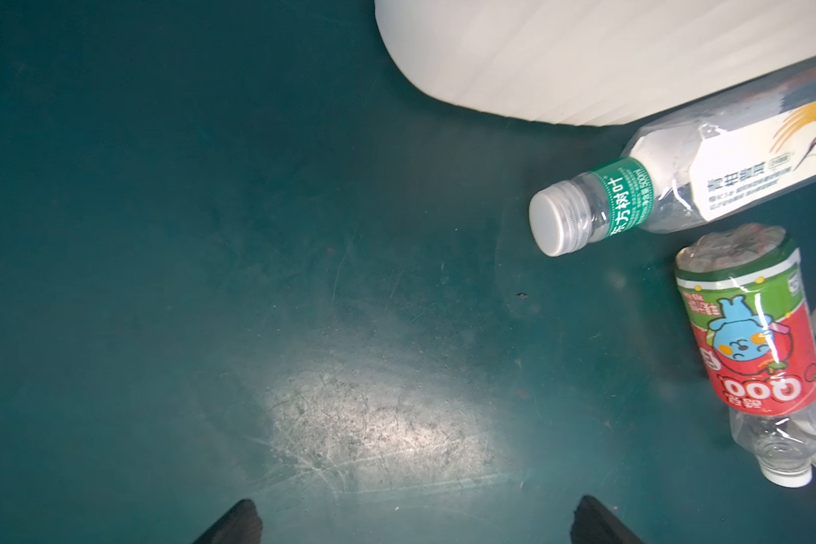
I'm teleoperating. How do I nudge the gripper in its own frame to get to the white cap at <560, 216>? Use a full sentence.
In the end effector's own frame, reaching the white cap at <560, 216> takes a move of 3.3in to the right, 1.7in up and 5.3in forward.
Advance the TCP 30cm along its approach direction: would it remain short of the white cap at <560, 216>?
no
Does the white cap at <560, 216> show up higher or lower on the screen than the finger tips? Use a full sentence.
In the frame, the white cap at <560, 216> appears higher than the finger tips.
